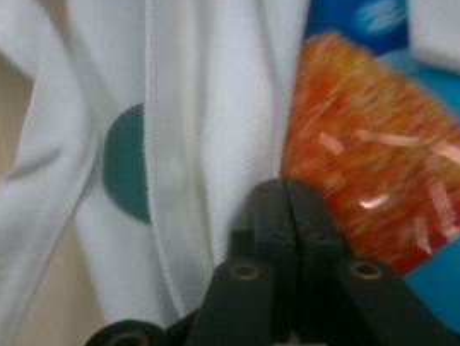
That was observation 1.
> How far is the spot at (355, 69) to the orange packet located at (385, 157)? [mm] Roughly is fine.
Best guess: 29 mm.
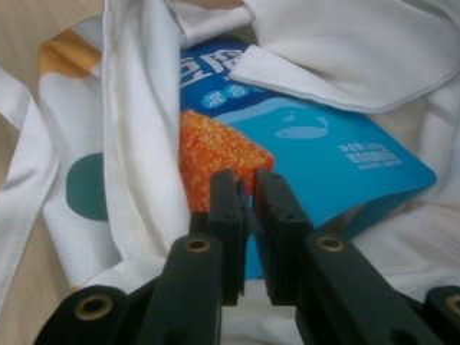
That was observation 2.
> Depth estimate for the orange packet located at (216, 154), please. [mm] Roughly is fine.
The depth is 158 mm.
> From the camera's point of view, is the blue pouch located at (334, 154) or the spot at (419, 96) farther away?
Farther: the spot at (419, 96)
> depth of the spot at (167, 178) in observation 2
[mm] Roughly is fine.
That's 135 mm.
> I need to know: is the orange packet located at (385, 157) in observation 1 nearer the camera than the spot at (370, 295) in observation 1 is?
No.
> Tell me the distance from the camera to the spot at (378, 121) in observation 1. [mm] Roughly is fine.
Roughly 97 mm.
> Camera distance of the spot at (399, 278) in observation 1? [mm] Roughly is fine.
I'd say 64 mm.
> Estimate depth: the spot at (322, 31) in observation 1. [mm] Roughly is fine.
That's 111 mm.
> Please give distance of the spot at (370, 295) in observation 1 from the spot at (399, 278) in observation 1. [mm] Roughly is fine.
Close to 8 mm.
